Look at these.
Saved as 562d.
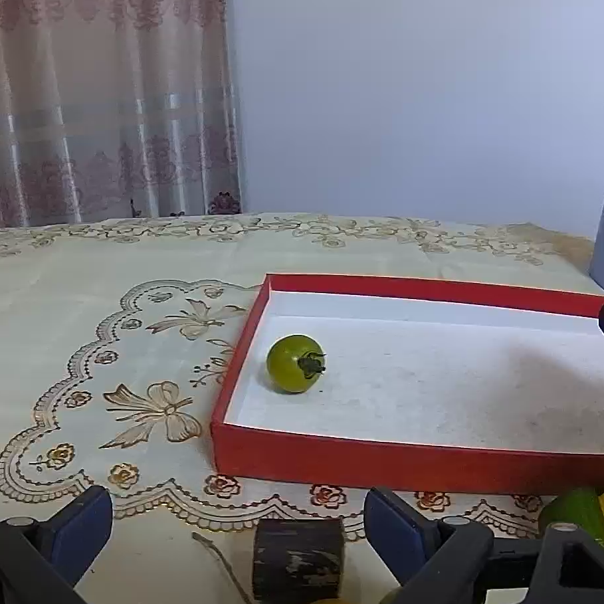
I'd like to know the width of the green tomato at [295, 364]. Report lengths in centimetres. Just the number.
3.4

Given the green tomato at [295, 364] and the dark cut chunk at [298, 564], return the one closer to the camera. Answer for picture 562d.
dark cut chunk

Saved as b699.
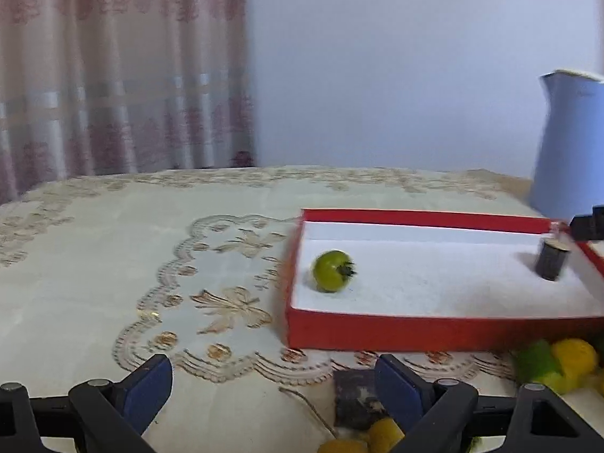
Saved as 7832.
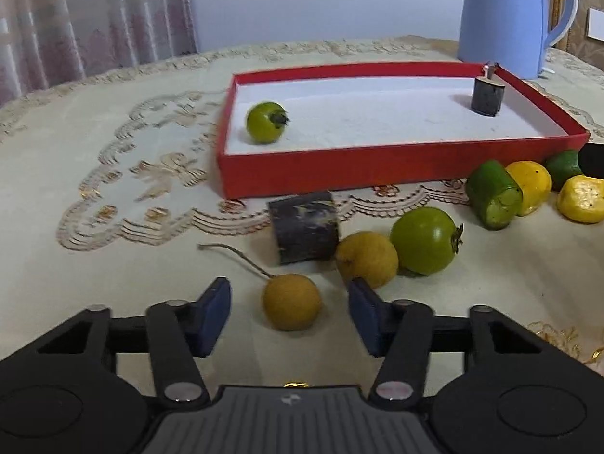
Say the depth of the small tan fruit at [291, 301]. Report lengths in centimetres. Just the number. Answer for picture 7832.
14.7

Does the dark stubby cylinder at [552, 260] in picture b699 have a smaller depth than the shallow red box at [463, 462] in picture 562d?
No

